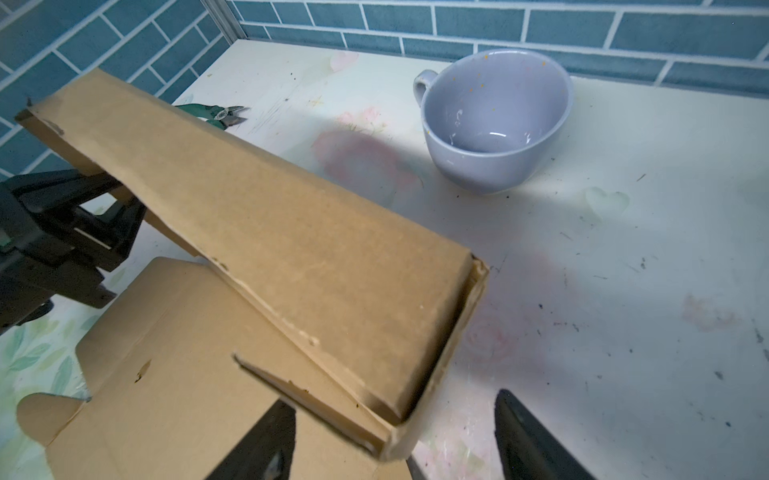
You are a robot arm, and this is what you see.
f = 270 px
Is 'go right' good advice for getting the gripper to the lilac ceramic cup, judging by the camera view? Yes
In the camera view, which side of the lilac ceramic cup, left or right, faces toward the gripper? Left
